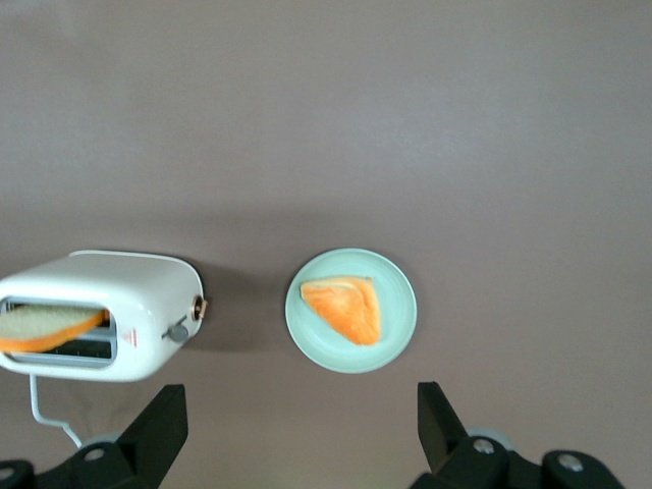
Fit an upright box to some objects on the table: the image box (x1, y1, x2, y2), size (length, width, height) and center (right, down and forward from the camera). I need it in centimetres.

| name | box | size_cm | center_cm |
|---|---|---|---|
| light green plate | [285, 249, 417, 373] | [19.7, 19.4, 1.7] | [3.8, 10.5, 61.6] |

